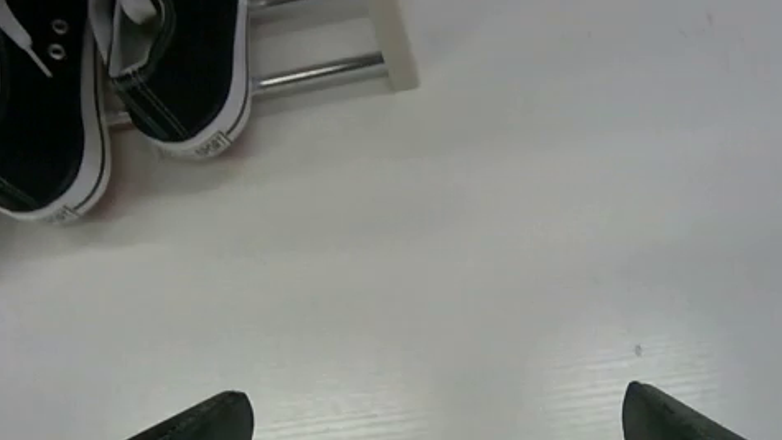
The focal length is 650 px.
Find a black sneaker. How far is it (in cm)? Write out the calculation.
Pixel: (175, 46)
Opposite edges: (99, 38), (246, 38)
Size in the image = 246 - 99 = 147 px
Real size ~ 7.6 cm
Distance = focal length * real size / size in the image = 650 * 7.6 / 147 = 33.6 cm
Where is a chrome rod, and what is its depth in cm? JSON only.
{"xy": [274, 0], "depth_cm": 42.5}
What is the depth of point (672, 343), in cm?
35.9
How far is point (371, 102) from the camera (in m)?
0.41
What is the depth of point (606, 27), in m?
0.41
